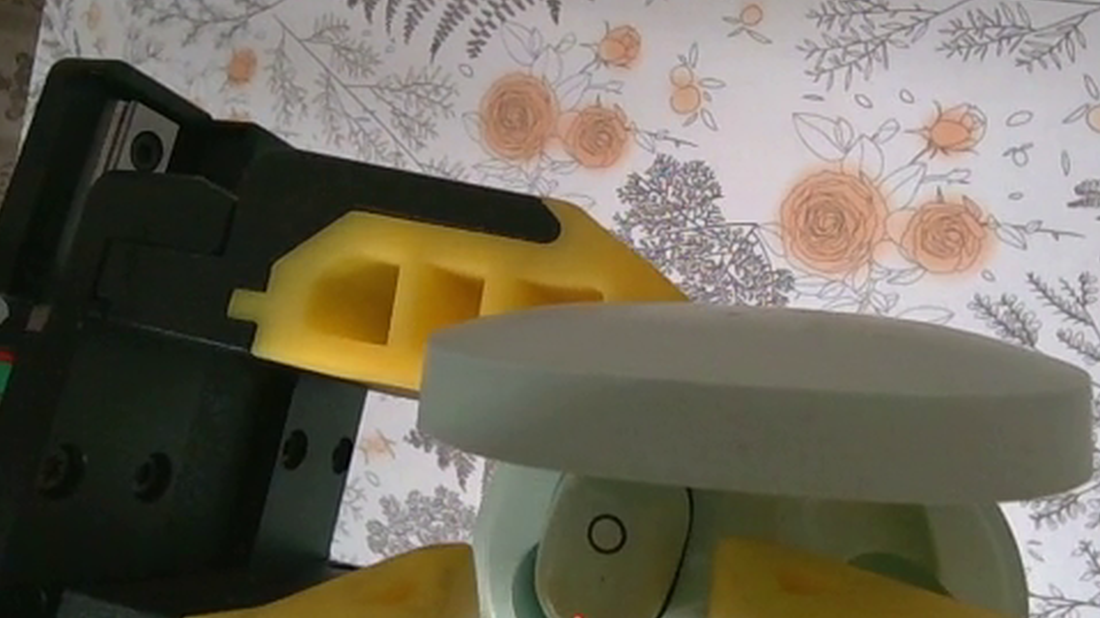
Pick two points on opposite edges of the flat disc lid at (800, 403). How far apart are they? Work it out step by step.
Real size: about 5.4 cm
Endpoints: (424, 372), (1092, 428)
Apparent size = sqrt((1092 - 424)^2 + (428 - 372)^2) = 670 px
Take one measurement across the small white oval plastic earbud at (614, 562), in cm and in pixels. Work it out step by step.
Real size: about 1.5 cm
Endpoints: (538, 547), (678, 575)
Apparent size = sqrt((678 - 538)^2 + (575 - 547)^2) = 143 px
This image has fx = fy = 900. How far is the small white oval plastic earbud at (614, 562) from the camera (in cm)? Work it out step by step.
Depth = focal length * real size / apparent size = 900 * 1.5 / 143 = 9.4 cm
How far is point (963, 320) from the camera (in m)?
0.325
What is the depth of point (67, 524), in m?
0.108
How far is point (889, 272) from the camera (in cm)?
33.7
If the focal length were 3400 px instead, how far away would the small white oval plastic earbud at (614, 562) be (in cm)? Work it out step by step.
Depth = focal length * real size / apparent size = 3400 * 1.5 / 143 = 35.7 cm
